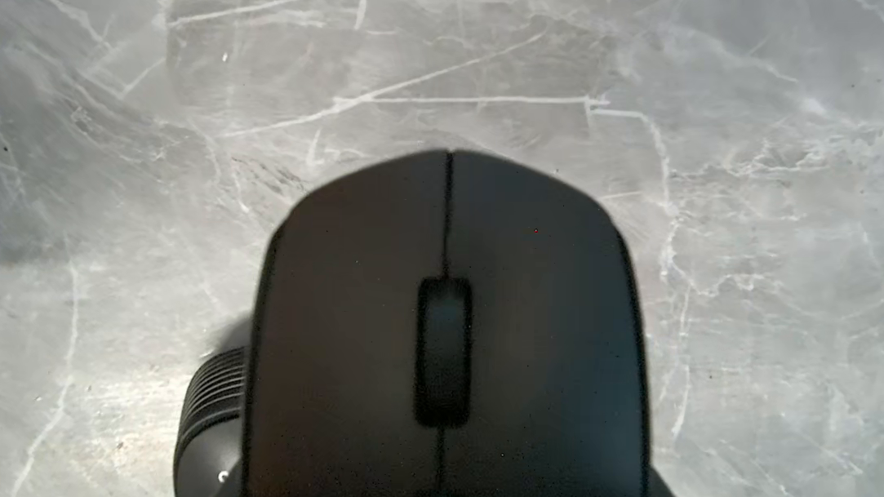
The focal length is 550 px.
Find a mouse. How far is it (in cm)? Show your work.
Pixel: (443, 451)
Opposite edges: (243, 417), (648, 417)
Size in pixels = 648 - 243 = 405 px
True size ≈ 5.2 cm
Depth = focal length × true size / size in pixels = 550 × 5.2 / 405 = 7.1 cm
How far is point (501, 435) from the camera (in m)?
0.069
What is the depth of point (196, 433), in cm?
17.7
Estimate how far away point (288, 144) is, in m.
0.197
